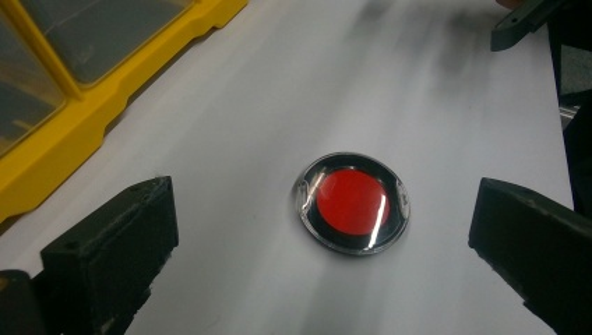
* **width of the red disc in scene:** 4 cm
* **the red disc distance from lens:** 17 cm
